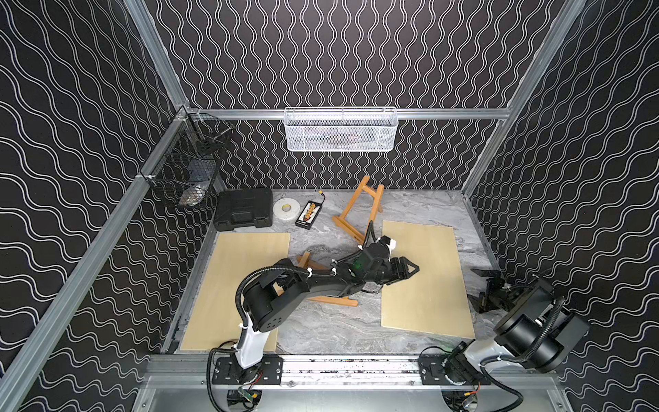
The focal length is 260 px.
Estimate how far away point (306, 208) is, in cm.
114.1
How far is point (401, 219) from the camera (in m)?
1.126
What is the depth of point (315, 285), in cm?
55.0
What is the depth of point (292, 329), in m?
0.840
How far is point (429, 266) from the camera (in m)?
0.974
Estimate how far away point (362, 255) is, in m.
0.694
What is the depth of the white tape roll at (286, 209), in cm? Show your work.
Edge pixels: (273, 209), (300, 209)
Physical size ≈ 12.5 cm
Size in the image = 300 - 273 = 27 px
Depth = focal length * physical size / size in the image = 260 * 12.5 / 27 = 120.4 cm
